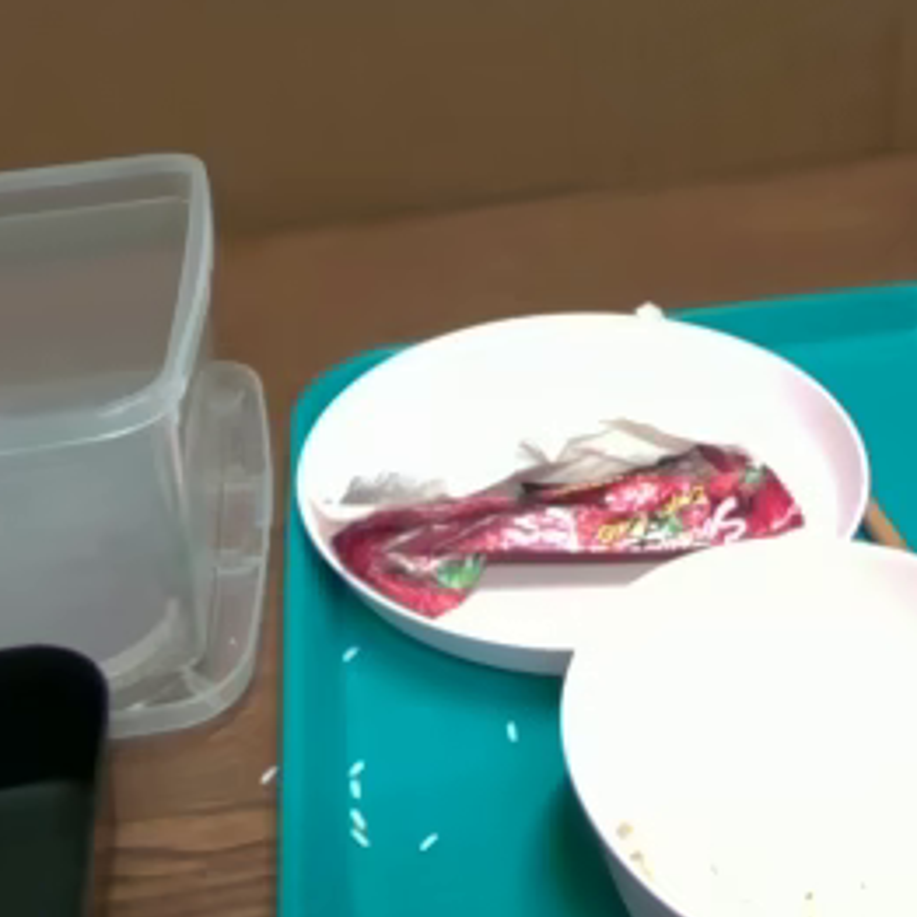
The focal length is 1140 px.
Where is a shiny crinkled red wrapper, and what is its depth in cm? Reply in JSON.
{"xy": [705, 498], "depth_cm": 34.8}
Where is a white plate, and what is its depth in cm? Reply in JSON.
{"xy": [544, 376], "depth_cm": 44.3}
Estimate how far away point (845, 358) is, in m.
0.454
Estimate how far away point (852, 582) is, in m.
0.281
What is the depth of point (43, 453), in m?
0.274
